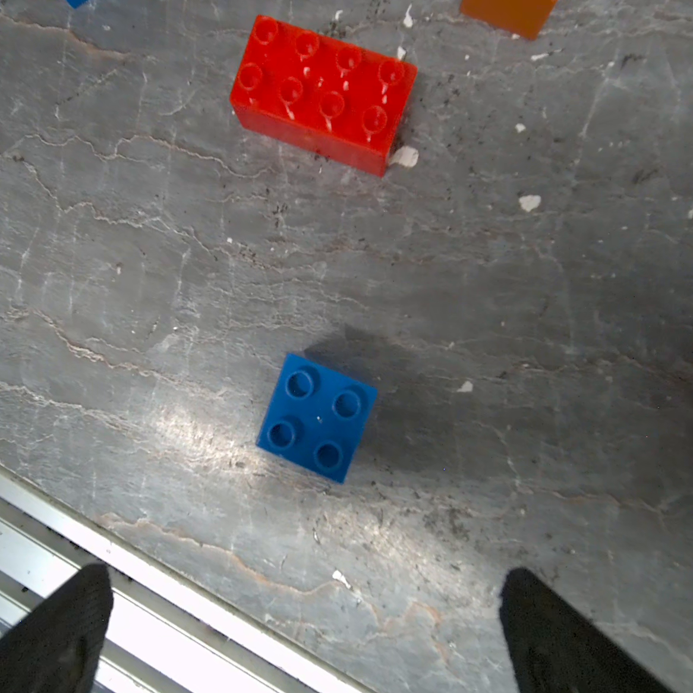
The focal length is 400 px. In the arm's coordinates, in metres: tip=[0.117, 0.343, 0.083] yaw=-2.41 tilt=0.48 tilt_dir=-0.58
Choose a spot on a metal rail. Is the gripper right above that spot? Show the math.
Metal rail: pixel (9, 525)
Where the gripper would land: (336, 487)
Error right in the image: about -0.153 m
Error up in the image: about -0.024 m
Image right, in the arm's axes = (cos(yaw), sin(yaw)) = (cos(-2.41), sin(-2.41)) = (-0.744, -0.668)
Image up, in the arm's axes = (-sin(yaw), cos(yaw)) = (0.668, -0.744)
Move = error right * image right + error up * image up = -0.153 * (-0.744, -0.668) + (-0.024) * (0.668, -0.744) = (0.098, 0.120) m
Goal = tip + move = (0.117, 0.343) + (0.098, 0.120) = (0.215, 0.463) m
Length of the move = sqrt(0.098^2 + 0.120^2) = 0.155 m
Lined up (within 0.02 m)? 0.155 >= 0.02, so no
